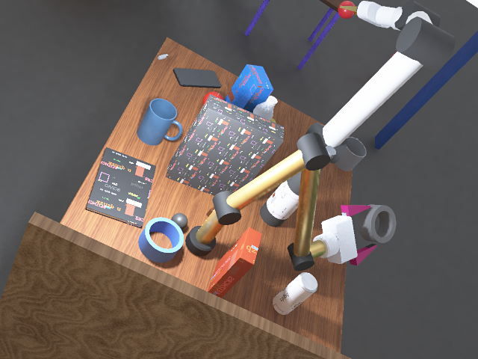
I'd like the distance from the camera to the box located at (235, 262). Give it in meters. Answer: I'd say 1.20m.
How much is the distance from pixel (334, 63) to the ball located at (346, 12)? Give it in meters. Answer: About 1.83m.
Quick one: depth of pixel (316, 286)? Give it in meters. Answer: About 1.29m from the camera.
